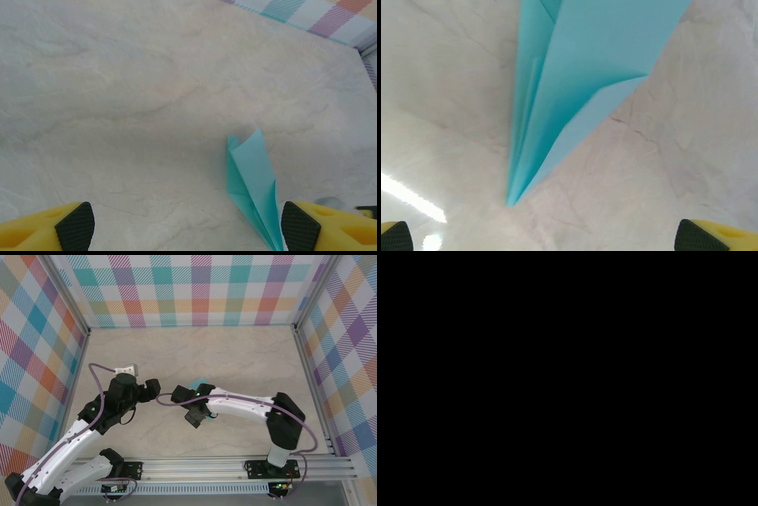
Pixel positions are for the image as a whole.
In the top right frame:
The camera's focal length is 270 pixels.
how far from the plane located at [598, 47] are the gripper tips right now
Reply in plain English.
Around 111 mm, I'd say.
